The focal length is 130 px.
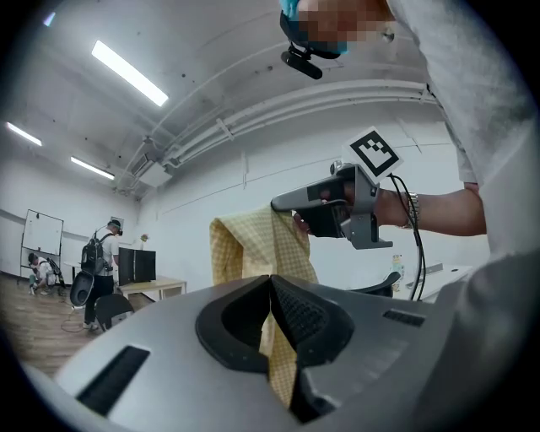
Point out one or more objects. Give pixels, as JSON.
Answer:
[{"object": "pale yellow checked cloth garment", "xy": [253, 240]}]

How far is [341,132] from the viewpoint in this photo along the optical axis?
1.44m

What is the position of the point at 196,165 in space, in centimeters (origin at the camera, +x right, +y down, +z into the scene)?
(-159.7, -105.5, 247.9)

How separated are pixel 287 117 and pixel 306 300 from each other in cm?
185.2

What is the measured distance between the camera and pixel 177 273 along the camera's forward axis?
191.6cm

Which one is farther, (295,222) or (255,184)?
(255,184)

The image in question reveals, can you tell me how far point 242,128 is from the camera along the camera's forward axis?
1.54 m

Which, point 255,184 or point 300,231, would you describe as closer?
point 300,231

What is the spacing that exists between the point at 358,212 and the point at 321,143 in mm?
1748

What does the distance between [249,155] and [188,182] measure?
1513 mm

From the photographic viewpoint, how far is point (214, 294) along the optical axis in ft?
0.24

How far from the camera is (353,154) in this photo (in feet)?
0.43

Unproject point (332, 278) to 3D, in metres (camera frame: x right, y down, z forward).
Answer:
(0.631, 0.637, 1.103)

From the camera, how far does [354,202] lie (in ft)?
0.45

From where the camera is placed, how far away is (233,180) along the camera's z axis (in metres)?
1.90

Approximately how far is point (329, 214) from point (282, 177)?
4.827 feet

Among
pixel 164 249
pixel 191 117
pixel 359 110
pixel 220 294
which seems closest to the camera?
pixel 220 294

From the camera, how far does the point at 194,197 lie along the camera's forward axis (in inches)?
86.24
